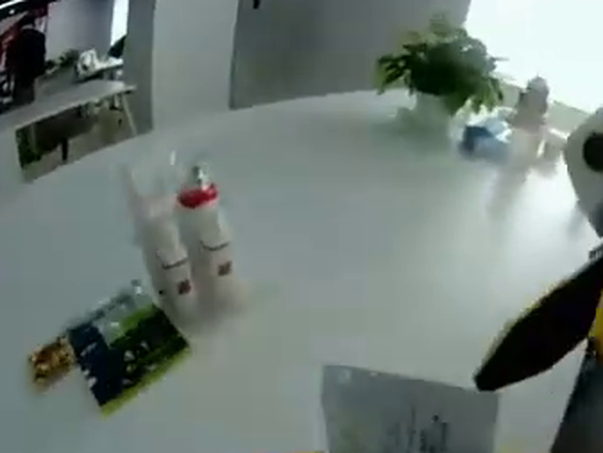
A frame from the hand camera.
far object the spot at pixel (382, 348) vs the spot at pixel (271, 124) - The spot at pixel (271, 124)
depth order the spot at pixel (151, 264) vs the spot at pixel (319, 94) - farther - The spot at pixel (319, 94)
d(the spot at pixel (319, 94), the spot at pixel (151, 264)) - 284.5 cm
measured depth of the spot at pixel (450, 360) - 34.8 cm
the spot at pixel (387, 94) z-depth - 164.4 cm
